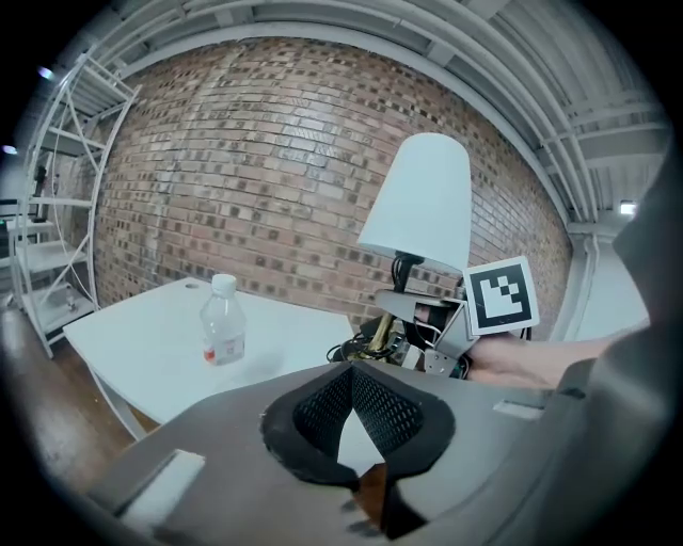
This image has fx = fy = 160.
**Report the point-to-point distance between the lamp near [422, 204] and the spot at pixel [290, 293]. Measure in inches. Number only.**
26.1

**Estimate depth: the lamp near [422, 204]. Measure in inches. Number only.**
6.1

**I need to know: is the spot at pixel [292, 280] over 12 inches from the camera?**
Yes.

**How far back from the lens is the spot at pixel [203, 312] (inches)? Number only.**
6.6

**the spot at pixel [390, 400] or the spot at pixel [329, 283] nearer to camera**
spot at pixel [390, 400]

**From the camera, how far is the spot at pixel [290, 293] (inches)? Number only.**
27.9

